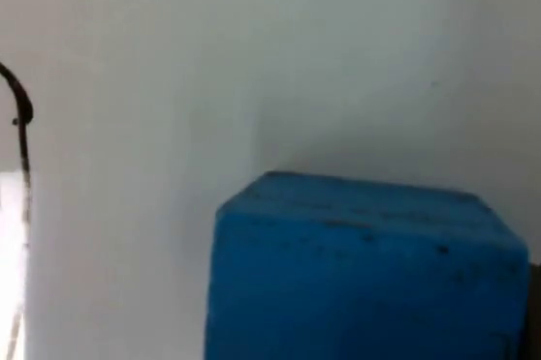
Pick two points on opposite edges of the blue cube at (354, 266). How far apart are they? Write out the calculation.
Physical size ~ 5.1 cm
Edge pixels: (211, 266), (527, 266)
Size in pixels = 527 - 211 = 316 px
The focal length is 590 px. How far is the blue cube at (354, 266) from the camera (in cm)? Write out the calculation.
Distance = focal length * physical size / size in pixels = 590 * 5.1 / 316 = 9.5 cm
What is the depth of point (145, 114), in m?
0.148
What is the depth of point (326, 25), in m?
0.141
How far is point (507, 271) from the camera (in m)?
0.093
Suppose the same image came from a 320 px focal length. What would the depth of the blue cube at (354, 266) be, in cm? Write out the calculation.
Distance = focal length * physical size / size in pixels = 320 * 5.1 / 316 = 5.2 cm
